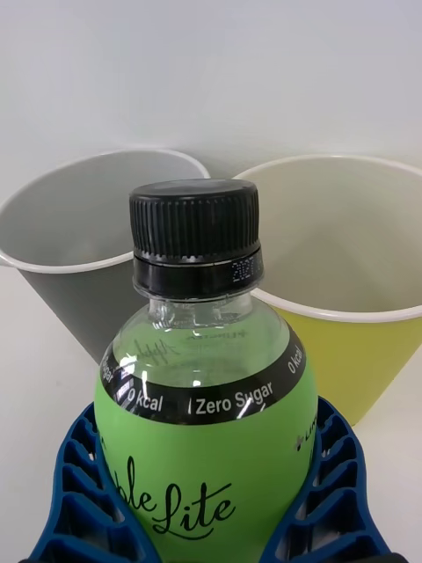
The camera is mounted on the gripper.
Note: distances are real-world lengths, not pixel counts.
Calculate the distance from the spot at pixel column 31, row 401 to the spot at pixel column 144, row 500. approx. 41.6 centimetres
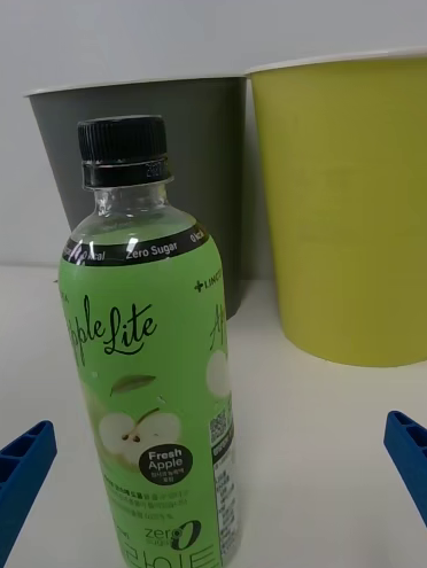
Calculate the distance from the spot at pixel column 302, row 304 to the spot at pixel column 379, row 503. approx. 17.2 centimetres
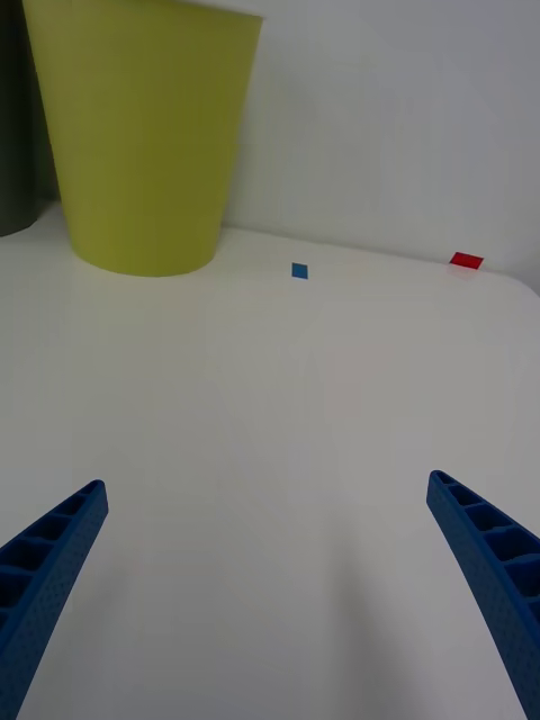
Calculate the distance from the spot at pixel column 470, row 662 to the spot at pixel column 367, row 86. approx. 53.9 centimetres
